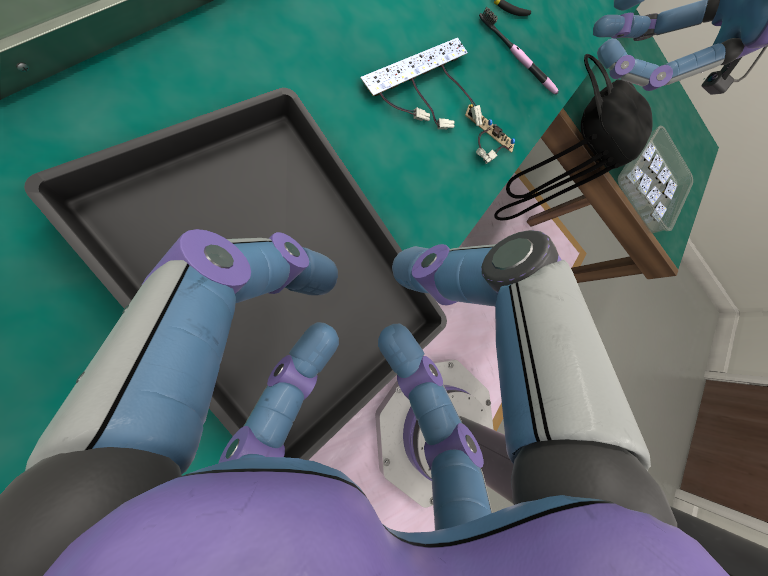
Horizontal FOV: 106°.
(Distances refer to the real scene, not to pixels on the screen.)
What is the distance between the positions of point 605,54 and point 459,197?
232mm

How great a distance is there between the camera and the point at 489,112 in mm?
436

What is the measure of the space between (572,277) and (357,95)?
14.28 inches

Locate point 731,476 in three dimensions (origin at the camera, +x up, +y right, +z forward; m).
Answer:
(-1.050, 1.936, 1.626)

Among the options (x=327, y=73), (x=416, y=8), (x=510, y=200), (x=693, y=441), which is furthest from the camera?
(x=693, y=441)

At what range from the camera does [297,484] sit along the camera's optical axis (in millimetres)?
29

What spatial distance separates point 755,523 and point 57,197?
2727 millimetres

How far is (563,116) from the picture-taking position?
62.3cm

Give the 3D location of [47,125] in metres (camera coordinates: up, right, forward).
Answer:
(0.130, -0.269, 0.234)

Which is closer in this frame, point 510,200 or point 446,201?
point 446,201

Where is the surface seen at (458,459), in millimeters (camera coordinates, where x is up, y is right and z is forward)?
(-78, 34, 134)

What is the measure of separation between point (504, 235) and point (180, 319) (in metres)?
1.543

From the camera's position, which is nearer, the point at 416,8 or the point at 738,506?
the point at 416,8

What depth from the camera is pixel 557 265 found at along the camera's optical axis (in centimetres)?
8.1

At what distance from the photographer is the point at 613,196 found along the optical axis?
67.7 centimetres

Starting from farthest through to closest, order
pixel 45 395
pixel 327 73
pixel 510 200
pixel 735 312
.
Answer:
pixel 735 312 → pixel 510 200 → pixel 327 73 → pixel 45 395

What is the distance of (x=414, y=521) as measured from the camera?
1.079 m

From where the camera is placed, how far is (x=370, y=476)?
1037 millimetres

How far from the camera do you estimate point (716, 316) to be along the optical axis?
2206 mm

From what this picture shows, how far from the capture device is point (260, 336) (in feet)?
0.894

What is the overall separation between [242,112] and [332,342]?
23.4 centimetres

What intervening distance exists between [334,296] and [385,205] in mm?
126

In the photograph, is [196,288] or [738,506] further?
[738,506]
